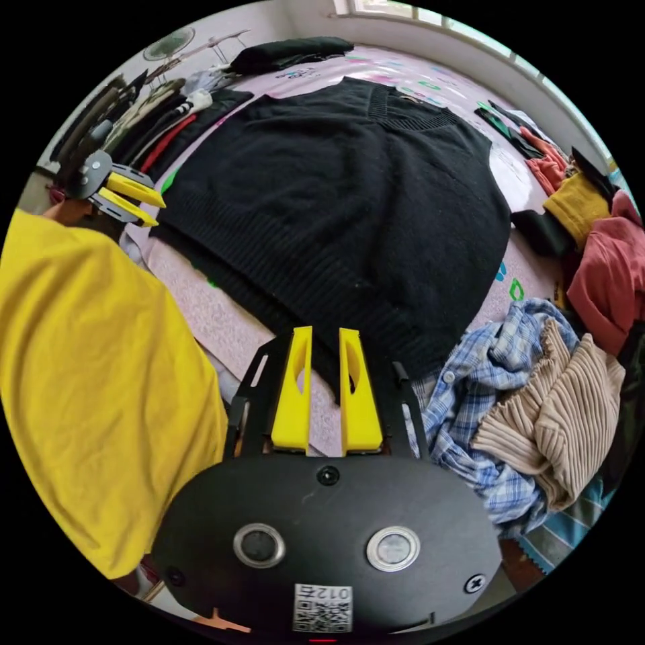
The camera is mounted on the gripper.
The image puts the pale pink printed bedsheet located at column 222, row 323 at a depth of 0.200 meters.
Seen from the camera, the sweater vest located at column 336, row 195 lies at a depth of 0.191 meters.
The image puts the surface at column 197, row 291 at a depth of 0.204 meters.
Measured from the camera, the farther of the surface at column 179, row 195 and the surface at column 378, row 418 is the surface at column 179, row 195.
The distance of the surface at column 179, row 195 from the pale pink printed bedsheet located at column 222, row 323 is about 0.249 meters.
From where the picture was taken, the surface at column 394, row 255 is about 0.177 meters away.
